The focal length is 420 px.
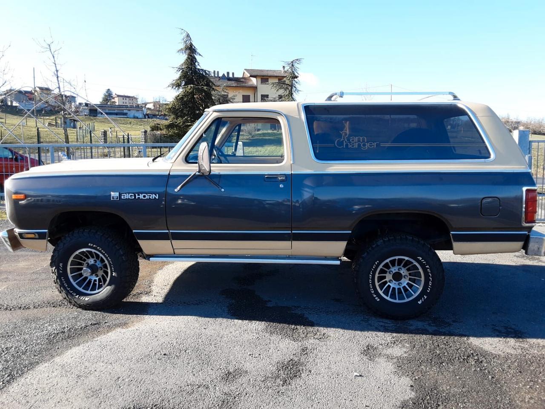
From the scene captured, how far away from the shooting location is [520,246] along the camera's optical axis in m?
4.02

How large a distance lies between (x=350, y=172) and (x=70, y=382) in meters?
2.92

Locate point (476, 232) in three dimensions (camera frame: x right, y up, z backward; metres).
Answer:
(1.96, -0.27, -3.99)

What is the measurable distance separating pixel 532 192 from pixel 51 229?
4.76 m

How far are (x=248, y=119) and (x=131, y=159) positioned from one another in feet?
5.87

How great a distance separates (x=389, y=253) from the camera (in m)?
4.05

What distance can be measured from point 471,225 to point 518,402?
1.61m

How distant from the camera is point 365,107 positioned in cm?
419

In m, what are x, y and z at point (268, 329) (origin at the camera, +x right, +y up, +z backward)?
(-0.04, -1.18, -3.95)

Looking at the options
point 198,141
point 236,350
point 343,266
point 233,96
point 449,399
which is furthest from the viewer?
point 233,96

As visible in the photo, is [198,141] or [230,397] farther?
[198,141]

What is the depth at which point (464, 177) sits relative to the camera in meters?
3.91

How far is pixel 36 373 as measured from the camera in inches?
126

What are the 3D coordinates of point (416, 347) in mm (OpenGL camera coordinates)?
(1254, -1239, -3625)

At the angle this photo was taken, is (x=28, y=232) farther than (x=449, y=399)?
Yes

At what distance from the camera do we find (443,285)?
404 cm

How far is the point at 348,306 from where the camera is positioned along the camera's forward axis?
450cm

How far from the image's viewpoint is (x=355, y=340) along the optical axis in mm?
3746

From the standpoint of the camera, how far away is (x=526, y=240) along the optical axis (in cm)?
400

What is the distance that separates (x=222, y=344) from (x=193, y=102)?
2588 centimetres

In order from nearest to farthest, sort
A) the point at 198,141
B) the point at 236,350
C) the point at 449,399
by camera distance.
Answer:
the point at 449,399 < the point at 236,350 < the point at 198,141

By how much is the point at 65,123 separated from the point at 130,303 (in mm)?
21524

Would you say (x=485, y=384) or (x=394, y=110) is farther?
(x=394, y=110)
